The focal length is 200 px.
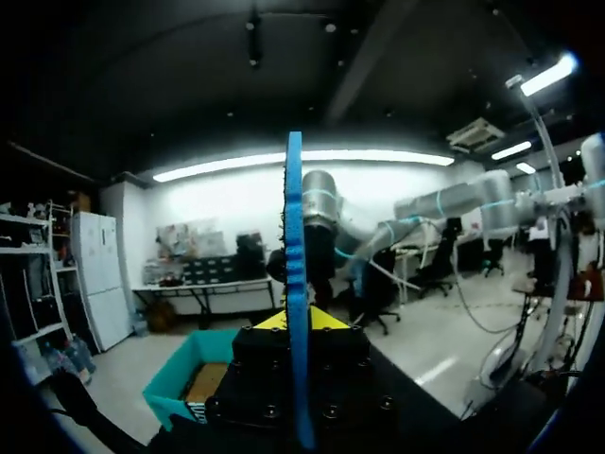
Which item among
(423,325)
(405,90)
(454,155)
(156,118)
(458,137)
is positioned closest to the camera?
(423,325)

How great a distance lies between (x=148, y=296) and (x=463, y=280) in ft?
18.76

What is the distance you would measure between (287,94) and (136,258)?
140.51 inches

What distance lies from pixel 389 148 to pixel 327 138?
112.4 centimetres

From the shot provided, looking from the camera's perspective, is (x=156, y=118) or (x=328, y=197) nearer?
(x=328, y=197)

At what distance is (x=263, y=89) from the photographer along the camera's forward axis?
221.0 centimetres

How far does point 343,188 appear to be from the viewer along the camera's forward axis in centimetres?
342.2

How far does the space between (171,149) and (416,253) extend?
174.21 inches

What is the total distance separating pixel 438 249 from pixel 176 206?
4338 mm

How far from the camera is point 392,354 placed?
151.1cm

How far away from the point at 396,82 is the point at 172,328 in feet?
16.75

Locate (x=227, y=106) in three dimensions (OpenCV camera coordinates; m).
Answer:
(-1.147, -1.890, 2.394)

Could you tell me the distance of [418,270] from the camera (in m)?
3.05

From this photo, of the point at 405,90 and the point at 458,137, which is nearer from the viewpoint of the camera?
the point at 405,90

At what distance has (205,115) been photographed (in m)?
2.45

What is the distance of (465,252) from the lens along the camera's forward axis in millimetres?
3317

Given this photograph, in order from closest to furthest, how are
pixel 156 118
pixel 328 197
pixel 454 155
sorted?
pixel 328 197
pixel 156 118
pixel 454 155

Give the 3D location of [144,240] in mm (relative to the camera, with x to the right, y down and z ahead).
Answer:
(-2895, 144, 2766)

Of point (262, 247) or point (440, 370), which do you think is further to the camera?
point (262, 247)

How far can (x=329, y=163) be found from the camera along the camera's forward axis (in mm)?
3430

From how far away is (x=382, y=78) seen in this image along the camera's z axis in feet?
6.66

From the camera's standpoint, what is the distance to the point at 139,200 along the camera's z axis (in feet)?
8.96

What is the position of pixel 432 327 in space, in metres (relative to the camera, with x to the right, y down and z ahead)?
(1.467, 1.086, 1.750)
